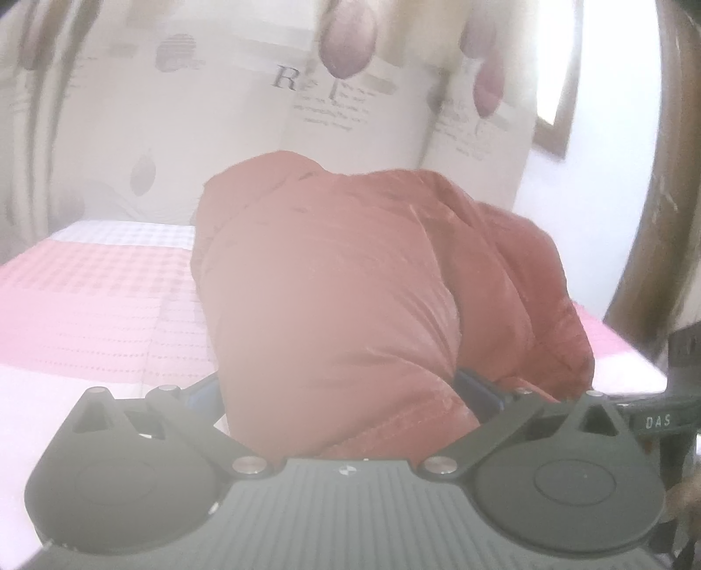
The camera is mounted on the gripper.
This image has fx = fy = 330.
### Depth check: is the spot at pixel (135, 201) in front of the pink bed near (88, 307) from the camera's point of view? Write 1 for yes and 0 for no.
0

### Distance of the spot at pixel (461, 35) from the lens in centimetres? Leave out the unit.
41.8

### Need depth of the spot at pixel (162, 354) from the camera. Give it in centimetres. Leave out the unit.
23.7

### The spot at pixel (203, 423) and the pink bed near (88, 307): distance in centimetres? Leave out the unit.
28.9

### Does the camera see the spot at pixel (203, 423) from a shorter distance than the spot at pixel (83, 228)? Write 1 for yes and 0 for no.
1

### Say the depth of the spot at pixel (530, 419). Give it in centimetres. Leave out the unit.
7.3

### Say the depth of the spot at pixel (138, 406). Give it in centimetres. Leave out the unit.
7.8

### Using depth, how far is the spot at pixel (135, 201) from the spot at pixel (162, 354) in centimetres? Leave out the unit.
39.1

